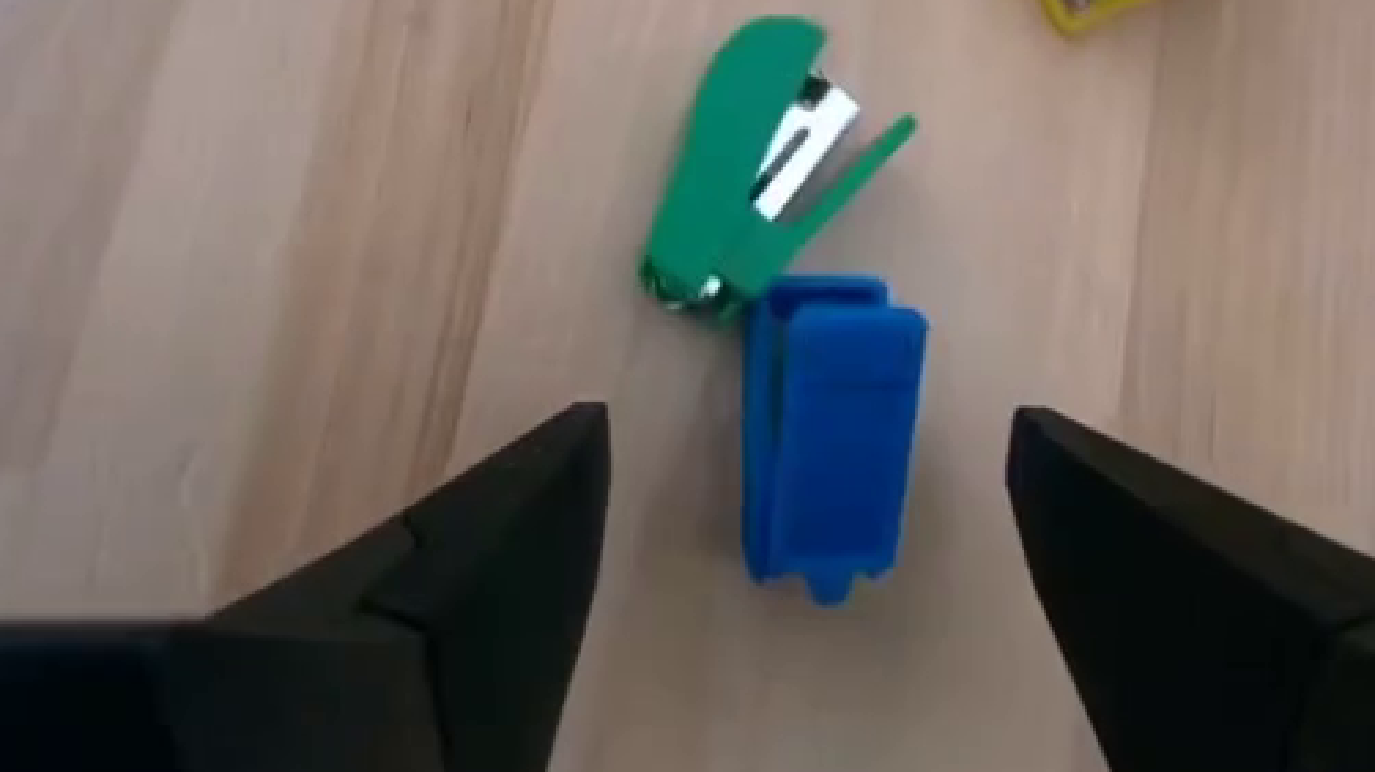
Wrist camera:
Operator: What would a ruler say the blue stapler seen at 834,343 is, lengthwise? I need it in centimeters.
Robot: 4.2 centimeters
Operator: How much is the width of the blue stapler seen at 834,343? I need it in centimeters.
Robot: 2.1 centimeters
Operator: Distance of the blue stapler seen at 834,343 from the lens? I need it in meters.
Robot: 0.103 meters
